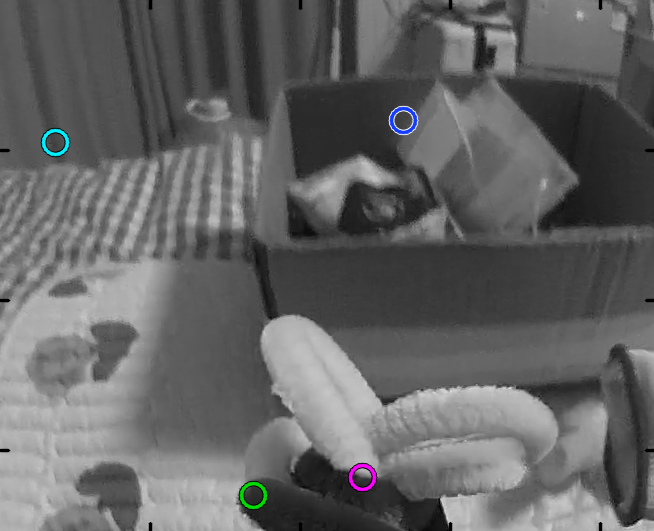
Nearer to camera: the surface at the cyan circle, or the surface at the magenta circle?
the surface at the magenta circle

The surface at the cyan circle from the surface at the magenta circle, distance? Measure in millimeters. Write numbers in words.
one thousand six hundred fifty-four millimetres

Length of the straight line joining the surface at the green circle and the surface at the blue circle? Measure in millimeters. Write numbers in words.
three hundred eight millimetres

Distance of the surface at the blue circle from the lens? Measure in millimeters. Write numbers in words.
three hundred fifty-five millimetres

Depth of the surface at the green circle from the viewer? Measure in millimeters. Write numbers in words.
ninety millimetres

